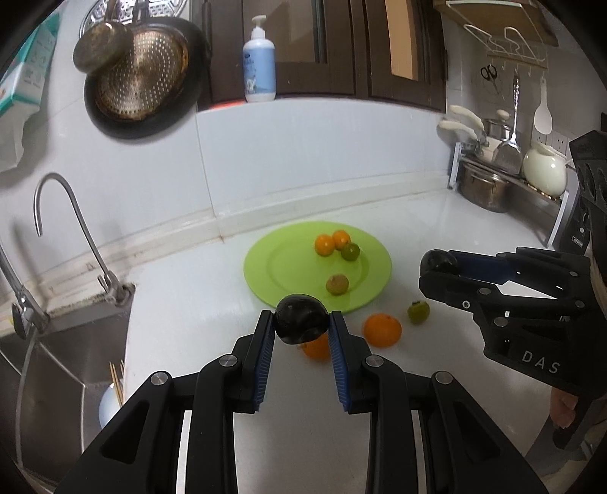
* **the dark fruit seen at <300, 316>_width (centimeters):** 2.8
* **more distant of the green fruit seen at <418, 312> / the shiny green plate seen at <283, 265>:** shiny green plate
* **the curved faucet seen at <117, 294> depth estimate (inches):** 12.0
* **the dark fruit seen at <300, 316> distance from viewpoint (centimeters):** 10.9
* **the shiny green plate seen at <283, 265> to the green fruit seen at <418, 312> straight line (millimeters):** 206
